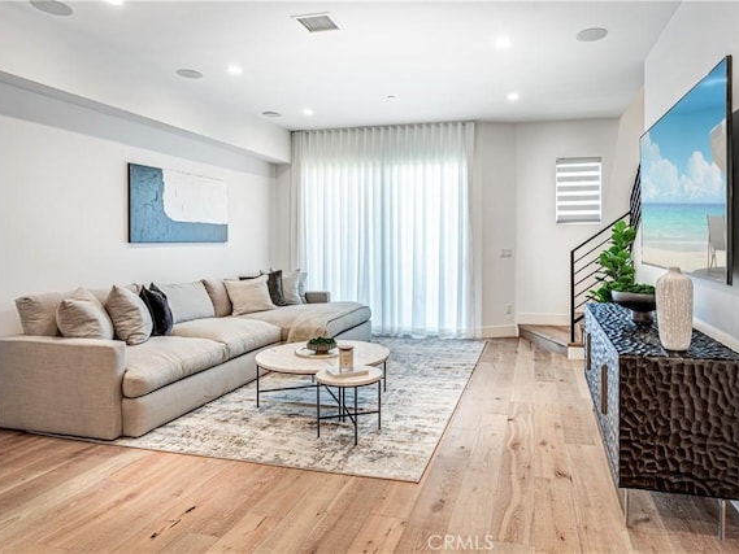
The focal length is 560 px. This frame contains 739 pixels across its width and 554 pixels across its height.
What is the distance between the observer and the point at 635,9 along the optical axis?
3642mm

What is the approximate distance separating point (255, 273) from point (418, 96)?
10.1ft

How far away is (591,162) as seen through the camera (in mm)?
7131

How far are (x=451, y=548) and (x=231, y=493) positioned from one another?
1.11 metres

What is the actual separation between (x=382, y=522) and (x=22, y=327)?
2.86 m

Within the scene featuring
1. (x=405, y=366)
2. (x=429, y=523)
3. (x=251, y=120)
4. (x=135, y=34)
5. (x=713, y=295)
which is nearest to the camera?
(x=429, y=523)

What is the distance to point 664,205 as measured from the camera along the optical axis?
11.0 ft

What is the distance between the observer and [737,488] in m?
2.27

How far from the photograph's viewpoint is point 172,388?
375 cm

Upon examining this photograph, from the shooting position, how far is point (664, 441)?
2369mm

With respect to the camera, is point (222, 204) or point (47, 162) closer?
point (47, 162)

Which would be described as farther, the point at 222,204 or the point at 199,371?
the point at 222,204

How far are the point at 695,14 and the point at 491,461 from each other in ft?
9.23

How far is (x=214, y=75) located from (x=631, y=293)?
3.84 meters

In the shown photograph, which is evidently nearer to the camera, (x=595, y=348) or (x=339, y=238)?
(x=595, y=348)

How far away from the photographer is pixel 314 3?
349cm

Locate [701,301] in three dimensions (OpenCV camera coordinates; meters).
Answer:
(1.87, 0.14, 3.18)

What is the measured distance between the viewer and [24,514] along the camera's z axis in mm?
2491

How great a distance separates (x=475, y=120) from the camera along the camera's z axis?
22.9 ft

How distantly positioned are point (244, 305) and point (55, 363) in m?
2.50

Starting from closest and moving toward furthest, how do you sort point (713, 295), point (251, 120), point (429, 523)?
point (429, 523)
point (713, 295)
point (251, 120)

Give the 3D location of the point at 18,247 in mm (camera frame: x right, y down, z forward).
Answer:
(-2467, -210, 3889)

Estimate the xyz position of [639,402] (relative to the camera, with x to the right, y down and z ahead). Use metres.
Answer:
(1.14, 0.53, 2.38)
